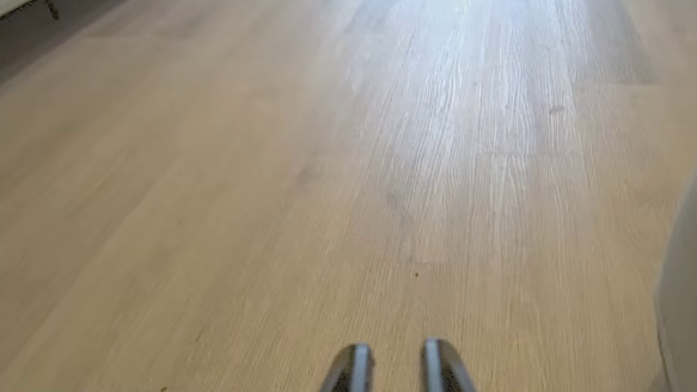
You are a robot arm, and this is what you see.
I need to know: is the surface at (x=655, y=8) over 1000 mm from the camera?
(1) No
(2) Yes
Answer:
2
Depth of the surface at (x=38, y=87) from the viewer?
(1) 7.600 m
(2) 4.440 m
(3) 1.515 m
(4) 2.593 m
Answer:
3
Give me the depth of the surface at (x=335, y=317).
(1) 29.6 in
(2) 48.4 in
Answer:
1
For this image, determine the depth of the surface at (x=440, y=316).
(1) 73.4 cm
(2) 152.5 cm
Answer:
1
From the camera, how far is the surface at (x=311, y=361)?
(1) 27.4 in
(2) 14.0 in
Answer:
1
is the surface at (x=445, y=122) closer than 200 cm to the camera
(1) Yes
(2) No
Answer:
1
